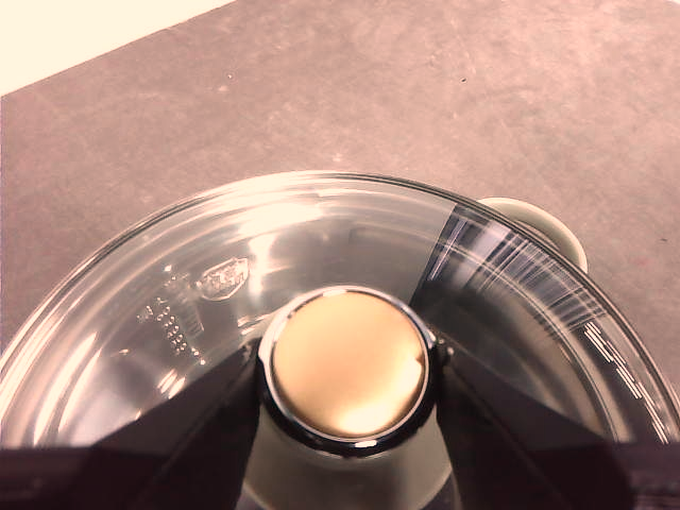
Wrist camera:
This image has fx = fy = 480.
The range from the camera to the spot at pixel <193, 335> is 0.21 m.
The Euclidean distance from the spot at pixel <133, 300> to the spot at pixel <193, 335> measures 0.03 m.
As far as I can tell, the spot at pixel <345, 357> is 0.11 m from the camera.
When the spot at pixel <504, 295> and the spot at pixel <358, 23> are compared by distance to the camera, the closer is the spot at pixel <504, 295>.
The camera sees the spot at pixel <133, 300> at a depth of 0.20 m.
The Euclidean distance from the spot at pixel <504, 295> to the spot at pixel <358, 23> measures 0.46 m.
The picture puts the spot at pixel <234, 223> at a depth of 0.23 m.
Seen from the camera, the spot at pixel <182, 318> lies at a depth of 0.21 m.
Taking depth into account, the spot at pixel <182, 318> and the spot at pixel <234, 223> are 0.05 m apart.
